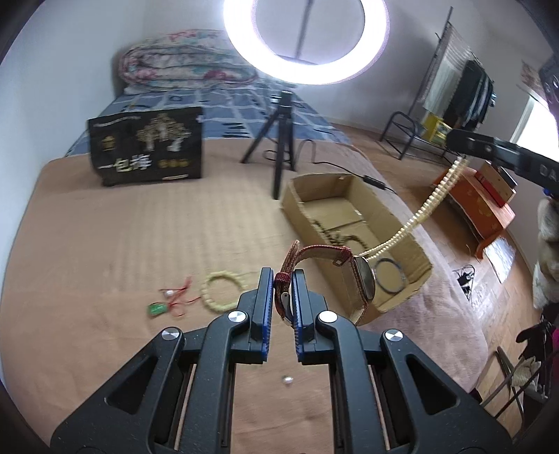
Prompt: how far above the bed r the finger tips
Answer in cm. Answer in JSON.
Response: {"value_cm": 15.2}

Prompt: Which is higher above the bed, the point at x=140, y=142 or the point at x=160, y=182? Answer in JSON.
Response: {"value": "point at x=140, y=142"}

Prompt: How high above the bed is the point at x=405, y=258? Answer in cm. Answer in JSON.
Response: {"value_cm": 2.8}

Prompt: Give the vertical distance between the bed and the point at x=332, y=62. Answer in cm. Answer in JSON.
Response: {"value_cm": 26.8}

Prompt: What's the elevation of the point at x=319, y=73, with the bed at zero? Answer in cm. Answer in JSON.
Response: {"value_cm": 24.1}

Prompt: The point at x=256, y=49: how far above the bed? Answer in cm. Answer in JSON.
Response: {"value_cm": 25.9}

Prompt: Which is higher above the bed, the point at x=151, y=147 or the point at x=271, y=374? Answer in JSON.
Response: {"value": "point at x=151, y=147"}

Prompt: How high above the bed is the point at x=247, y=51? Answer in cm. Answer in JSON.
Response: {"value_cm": 25.3}

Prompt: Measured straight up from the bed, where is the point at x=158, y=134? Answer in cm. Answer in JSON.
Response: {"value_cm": 10.0}

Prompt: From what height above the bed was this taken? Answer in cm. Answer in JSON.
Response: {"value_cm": 26.8}

